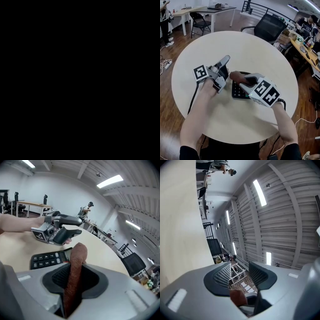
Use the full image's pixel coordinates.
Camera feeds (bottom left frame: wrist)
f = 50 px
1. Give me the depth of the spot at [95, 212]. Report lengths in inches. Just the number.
113.4
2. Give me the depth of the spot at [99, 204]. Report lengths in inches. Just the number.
102.3
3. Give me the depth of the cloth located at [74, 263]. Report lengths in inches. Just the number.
3.4
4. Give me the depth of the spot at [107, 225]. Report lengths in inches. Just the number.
130.6
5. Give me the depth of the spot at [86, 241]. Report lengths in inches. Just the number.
16.0
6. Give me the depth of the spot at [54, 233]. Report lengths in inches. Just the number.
6.8
